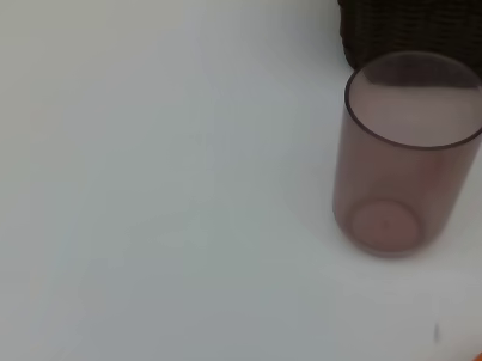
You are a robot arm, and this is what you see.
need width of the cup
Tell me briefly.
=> That'd be about 6.8 cm.
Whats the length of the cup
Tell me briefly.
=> I'd put the cup at 11.2 cm.
